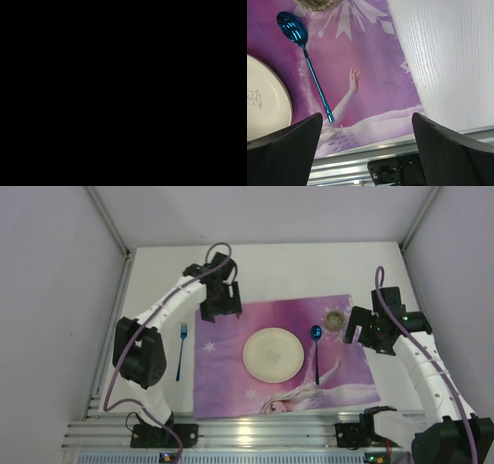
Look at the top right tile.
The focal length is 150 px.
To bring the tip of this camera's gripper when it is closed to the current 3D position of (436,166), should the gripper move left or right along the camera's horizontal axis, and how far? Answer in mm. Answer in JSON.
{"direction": "right", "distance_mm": 46}

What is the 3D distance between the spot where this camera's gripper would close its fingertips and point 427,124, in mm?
59

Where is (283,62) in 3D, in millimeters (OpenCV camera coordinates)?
(-154, -56, 267)

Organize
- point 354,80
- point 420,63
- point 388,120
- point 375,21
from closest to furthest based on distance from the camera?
point 375,21, point 420,63, point 354,80, point 388,120

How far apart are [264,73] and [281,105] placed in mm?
69

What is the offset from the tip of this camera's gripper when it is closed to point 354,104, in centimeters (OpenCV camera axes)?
(-2.6, -0.1, 14.0)

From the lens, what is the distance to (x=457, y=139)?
0.083m

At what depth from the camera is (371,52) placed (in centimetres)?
24.6

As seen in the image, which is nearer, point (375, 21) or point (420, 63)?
point (375, 21)

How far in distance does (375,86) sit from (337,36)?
4.07 inches

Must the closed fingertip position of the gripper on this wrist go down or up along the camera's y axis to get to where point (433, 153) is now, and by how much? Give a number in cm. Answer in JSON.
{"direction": "down", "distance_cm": 2.0}

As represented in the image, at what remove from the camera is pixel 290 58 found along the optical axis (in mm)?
263

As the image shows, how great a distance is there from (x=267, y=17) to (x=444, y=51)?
28.7 cm

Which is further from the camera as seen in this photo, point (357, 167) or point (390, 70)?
point (357, 167)

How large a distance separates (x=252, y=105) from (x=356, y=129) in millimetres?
219

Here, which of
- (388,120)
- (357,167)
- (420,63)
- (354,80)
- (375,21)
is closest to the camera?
(375,21)

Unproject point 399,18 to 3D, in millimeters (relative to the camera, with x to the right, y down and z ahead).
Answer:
(44, -113, 225)

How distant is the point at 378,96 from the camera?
0.908 ft

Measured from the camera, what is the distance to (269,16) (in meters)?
0.239

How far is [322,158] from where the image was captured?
0.363 meters

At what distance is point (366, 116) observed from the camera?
0.298m

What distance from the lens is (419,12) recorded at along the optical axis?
8.63 inches

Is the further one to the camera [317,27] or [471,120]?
[471,120]

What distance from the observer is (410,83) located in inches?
10.33

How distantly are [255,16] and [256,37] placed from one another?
3.2 centimetres

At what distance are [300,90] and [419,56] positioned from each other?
0.225 metres

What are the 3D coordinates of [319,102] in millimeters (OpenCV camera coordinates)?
(-100, 16, 295)
